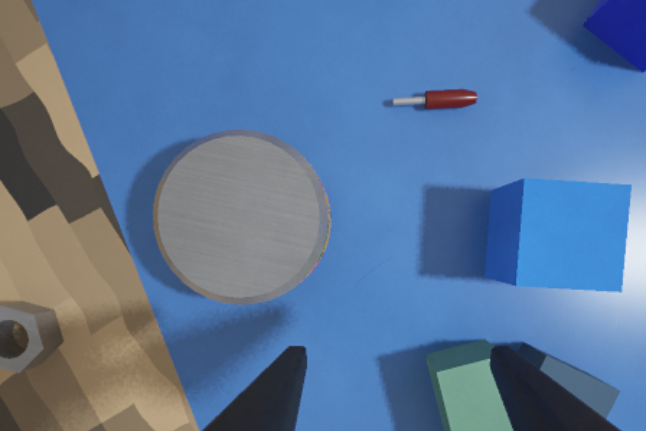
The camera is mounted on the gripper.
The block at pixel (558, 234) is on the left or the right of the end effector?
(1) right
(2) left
(1) right
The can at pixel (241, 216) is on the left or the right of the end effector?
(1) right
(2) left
(2) left
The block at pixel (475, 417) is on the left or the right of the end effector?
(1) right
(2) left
(1) right
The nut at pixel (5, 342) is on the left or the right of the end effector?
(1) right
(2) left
(2) left
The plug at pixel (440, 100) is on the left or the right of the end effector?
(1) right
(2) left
(1) right
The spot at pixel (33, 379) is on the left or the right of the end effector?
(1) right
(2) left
(2) left
